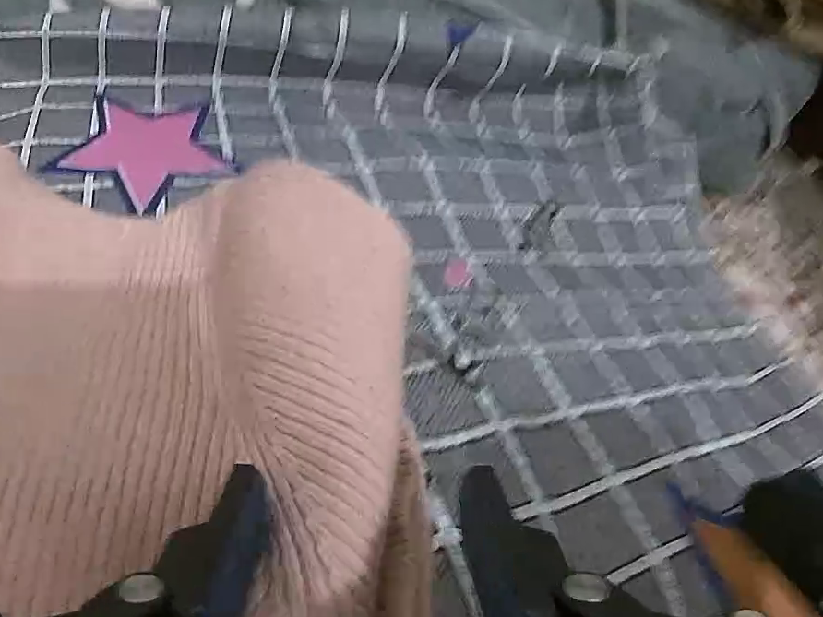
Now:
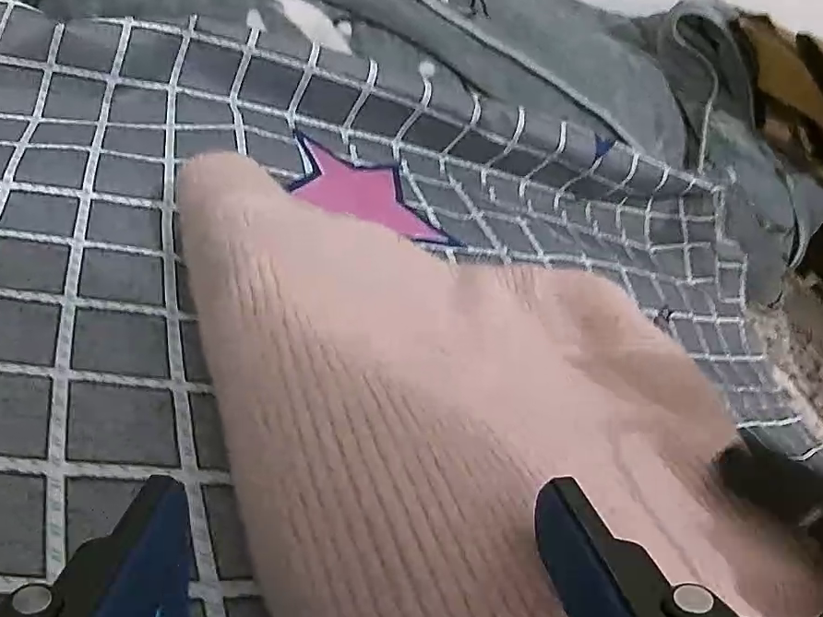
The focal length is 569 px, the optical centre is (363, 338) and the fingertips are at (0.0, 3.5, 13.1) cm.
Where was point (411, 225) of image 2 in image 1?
[196, 162]
